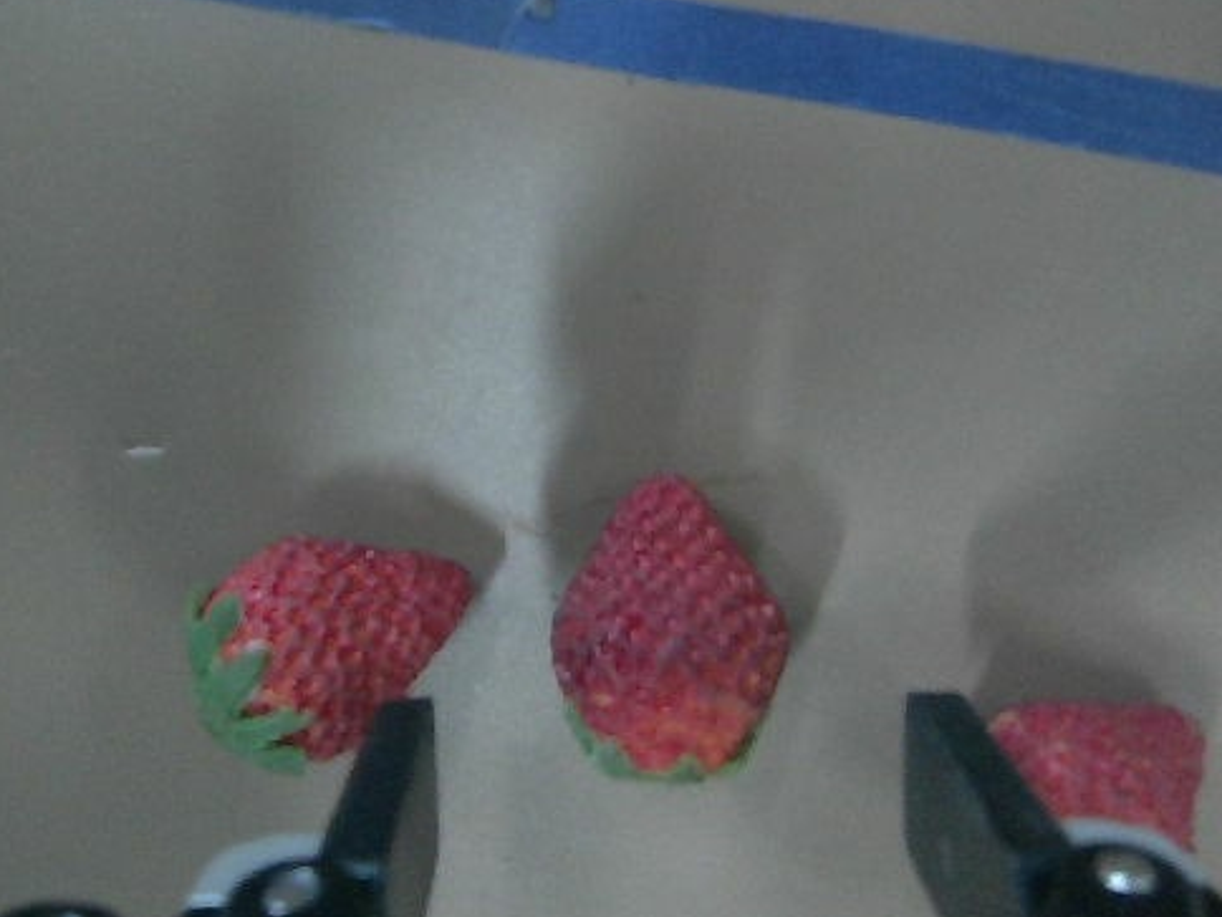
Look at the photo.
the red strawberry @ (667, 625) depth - 14.7 cm
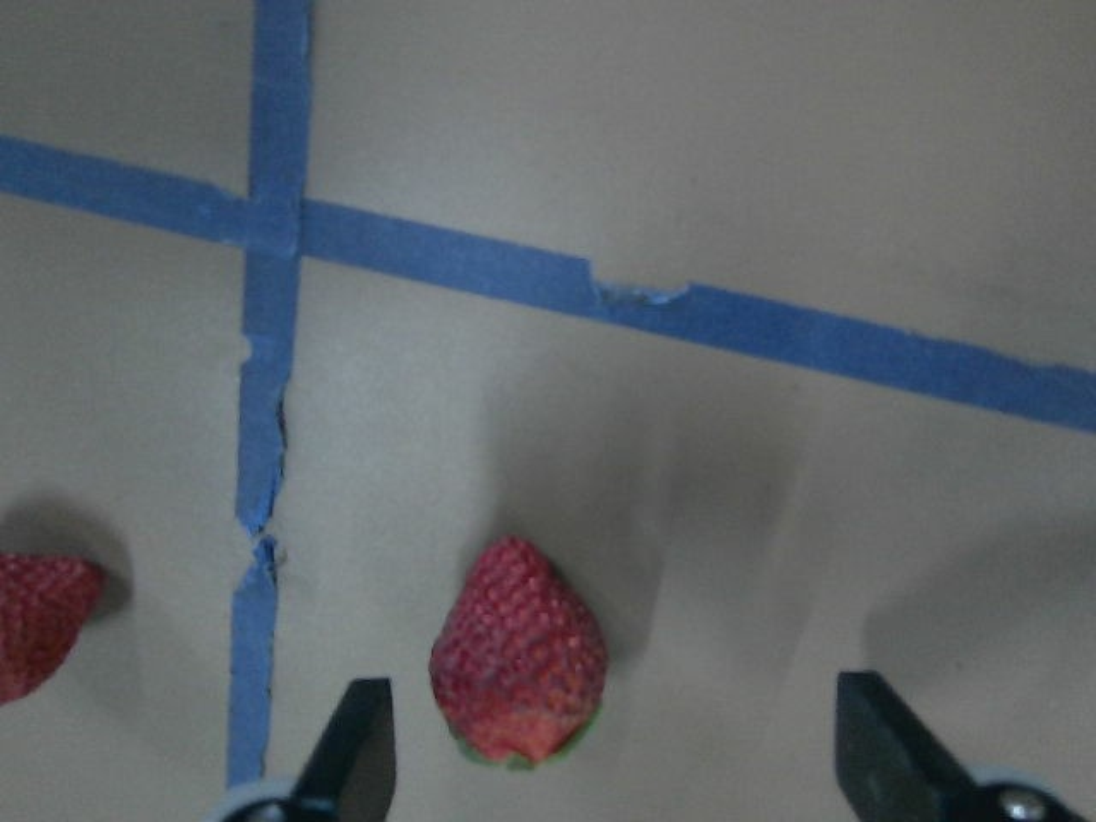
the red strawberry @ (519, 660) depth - 13.2 cm
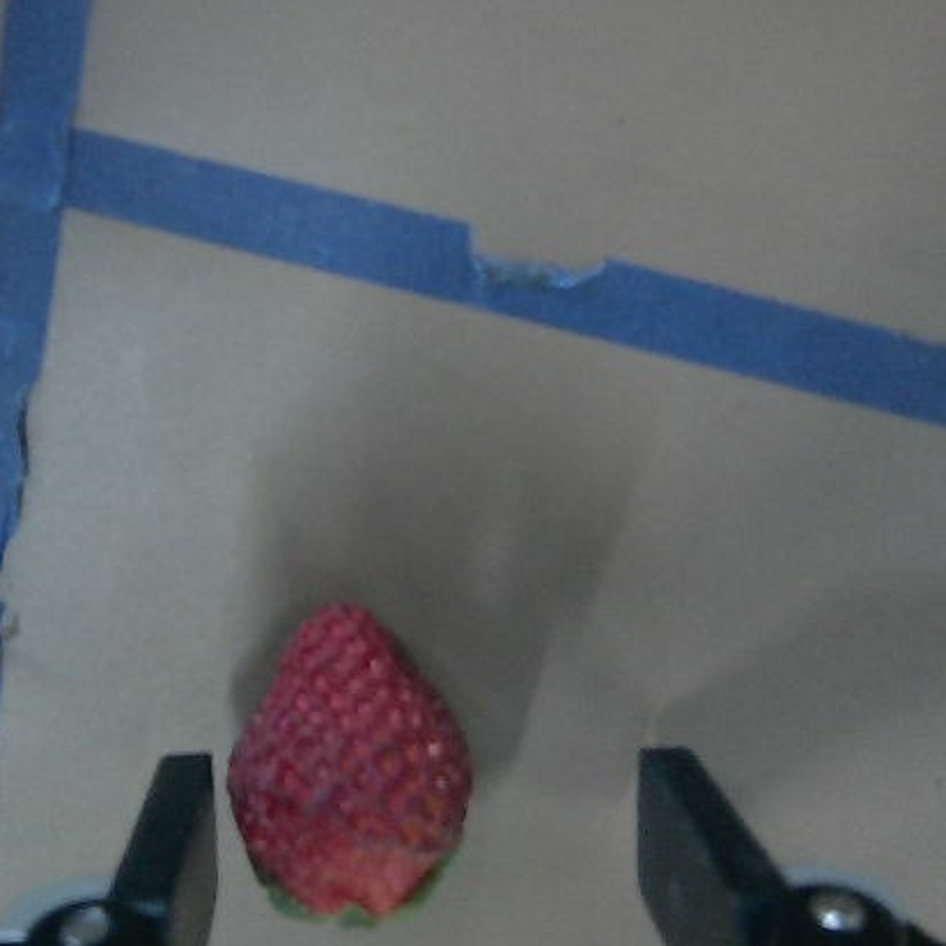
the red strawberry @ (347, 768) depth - 12.8 cm
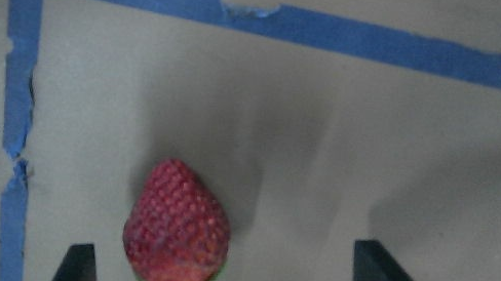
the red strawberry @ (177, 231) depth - 13.1 cm
